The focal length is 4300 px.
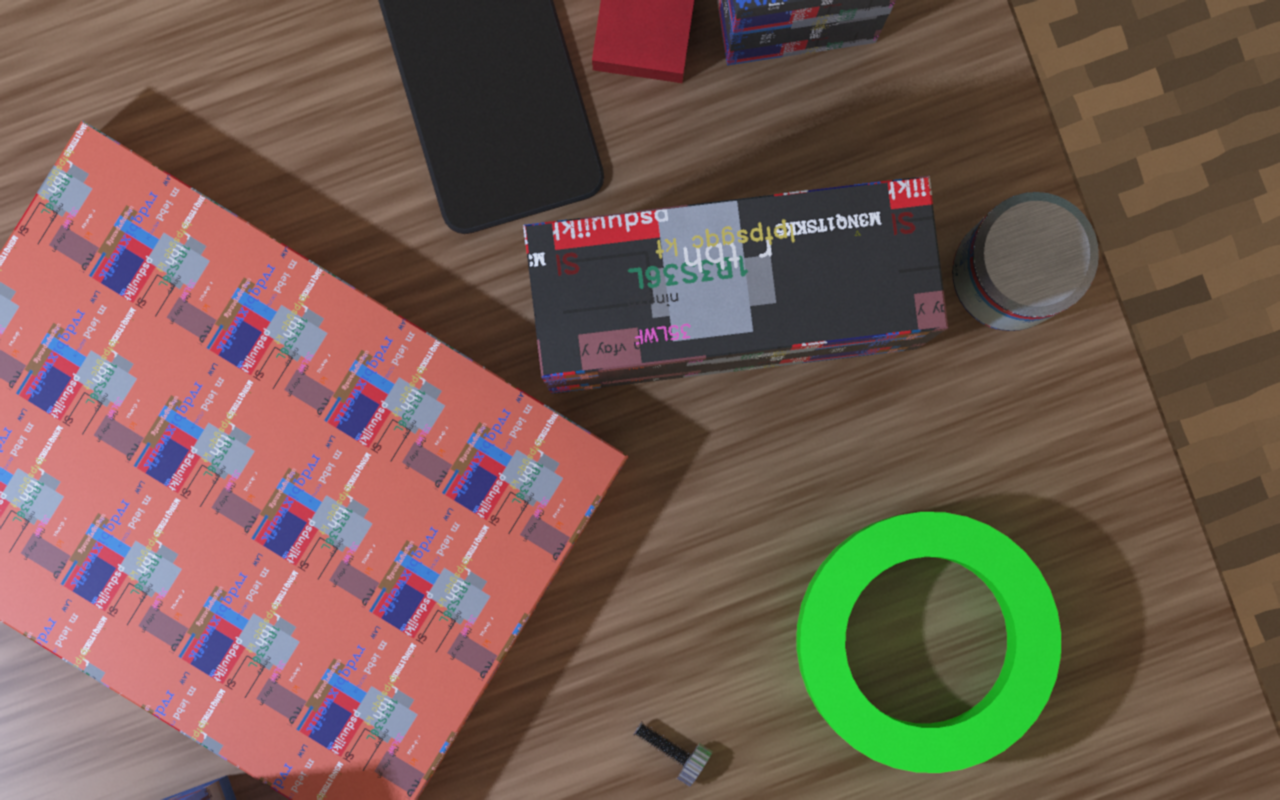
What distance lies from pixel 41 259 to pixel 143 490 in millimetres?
112

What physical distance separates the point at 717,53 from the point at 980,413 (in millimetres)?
203

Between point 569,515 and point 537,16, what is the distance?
0.762ft

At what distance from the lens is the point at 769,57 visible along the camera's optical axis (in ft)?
6.401

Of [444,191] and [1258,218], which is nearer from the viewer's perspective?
[444,191]

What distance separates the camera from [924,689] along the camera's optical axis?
1.950 meters

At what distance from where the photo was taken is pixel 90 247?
1.899 m

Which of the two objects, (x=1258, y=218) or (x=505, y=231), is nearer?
(x=505, y=231)

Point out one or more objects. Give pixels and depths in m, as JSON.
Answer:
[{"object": "bolt", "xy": [677, 754], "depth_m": 1.937}, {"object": "box", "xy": [736, 284], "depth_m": 1.755}]

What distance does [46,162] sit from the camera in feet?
6.421

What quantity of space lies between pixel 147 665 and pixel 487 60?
31.4 cm

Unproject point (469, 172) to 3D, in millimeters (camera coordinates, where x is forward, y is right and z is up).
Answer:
(1949, -77, 103)

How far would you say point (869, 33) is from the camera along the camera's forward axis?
1915 mm

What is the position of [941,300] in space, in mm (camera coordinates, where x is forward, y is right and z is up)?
(1755, 123, 41)

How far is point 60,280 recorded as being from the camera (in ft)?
6.230

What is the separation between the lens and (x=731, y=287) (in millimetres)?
1755

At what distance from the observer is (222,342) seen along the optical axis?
1.898 meters

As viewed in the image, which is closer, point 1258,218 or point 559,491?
point 559,491
